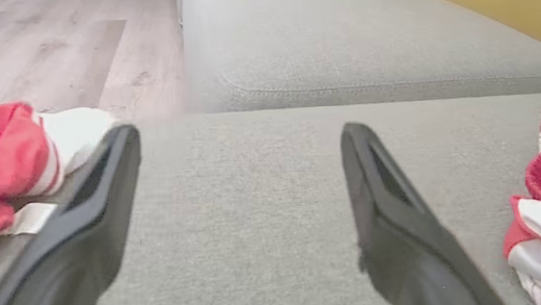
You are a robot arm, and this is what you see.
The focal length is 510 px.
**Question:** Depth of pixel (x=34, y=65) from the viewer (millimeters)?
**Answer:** 1734 mm

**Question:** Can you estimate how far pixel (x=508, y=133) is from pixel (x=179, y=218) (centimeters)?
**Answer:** 27.8 cm

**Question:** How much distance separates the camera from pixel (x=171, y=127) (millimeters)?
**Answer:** 451 mm

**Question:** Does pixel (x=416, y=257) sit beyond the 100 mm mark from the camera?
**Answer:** no

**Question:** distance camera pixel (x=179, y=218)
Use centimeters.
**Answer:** 32.0 cm

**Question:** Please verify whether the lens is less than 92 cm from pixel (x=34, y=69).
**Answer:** no

